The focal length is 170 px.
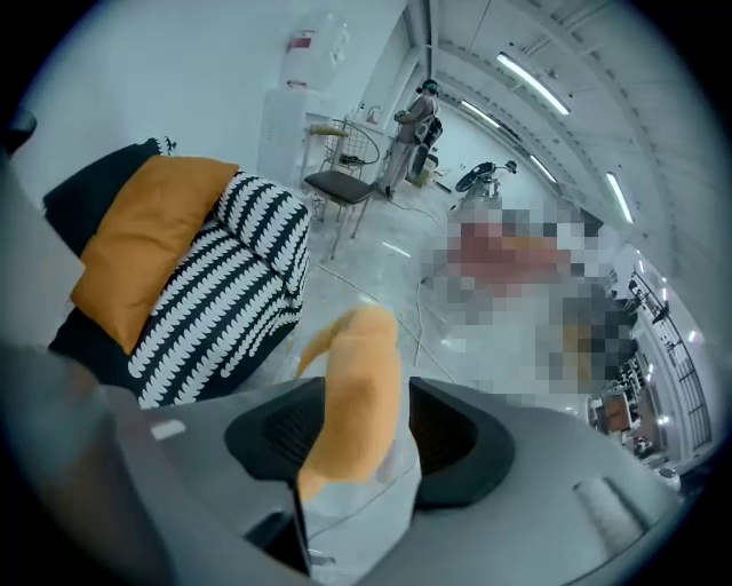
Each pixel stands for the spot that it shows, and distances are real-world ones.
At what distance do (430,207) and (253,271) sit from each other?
308.6 centimetres

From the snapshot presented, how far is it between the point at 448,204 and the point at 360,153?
115.98 inches

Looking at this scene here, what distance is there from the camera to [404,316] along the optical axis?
3.380 ft

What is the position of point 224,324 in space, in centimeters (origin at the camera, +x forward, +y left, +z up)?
(32.2, 31.9, -7.1)

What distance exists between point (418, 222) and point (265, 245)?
2048mm

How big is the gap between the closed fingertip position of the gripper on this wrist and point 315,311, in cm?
76.9

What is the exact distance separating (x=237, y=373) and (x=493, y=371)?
1489 mm

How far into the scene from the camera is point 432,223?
2258 millimetres

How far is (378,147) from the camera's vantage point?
57.59 inches

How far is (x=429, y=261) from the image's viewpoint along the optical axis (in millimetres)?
1553

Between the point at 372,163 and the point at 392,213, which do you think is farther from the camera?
the point at 392,213

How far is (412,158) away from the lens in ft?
5.708

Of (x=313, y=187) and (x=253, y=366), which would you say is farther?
(x=313, y=187)

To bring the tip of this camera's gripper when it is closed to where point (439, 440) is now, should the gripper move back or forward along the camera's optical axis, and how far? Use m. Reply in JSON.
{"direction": "back", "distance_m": 0.043}

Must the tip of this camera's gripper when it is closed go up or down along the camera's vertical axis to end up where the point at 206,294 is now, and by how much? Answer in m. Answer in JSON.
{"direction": "up", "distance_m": 0.049}

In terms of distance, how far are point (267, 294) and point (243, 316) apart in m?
0.087

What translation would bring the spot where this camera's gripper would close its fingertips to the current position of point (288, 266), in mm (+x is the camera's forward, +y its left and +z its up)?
(327, 198, 125)

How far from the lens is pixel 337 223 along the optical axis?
4.517ft

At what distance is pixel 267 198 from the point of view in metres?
0.365

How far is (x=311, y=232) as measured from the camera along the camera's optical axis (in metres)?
1.185

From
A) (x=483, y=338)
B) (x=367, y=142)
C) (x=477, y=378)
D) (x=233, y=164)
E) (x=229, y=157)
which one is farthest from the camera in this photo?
(x=367, y=142)

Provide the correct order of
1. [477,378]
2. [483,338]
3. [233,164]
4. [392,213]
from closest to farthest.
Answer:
[233,164], [477,378], [483,338], [392,213]

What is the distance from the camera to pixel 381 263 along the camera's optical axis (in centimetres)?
125.5

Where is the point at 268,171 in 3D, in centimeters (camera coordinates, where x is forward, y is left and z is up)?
(82.8, 58.8, 73.6)

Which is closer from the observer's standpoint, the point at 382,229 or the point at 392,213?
the point at 382,229

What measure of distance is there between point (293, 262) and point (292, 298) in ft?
0.398

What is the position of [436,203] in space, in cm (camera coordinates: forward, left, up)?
(313.0, -143.6, 183.2)
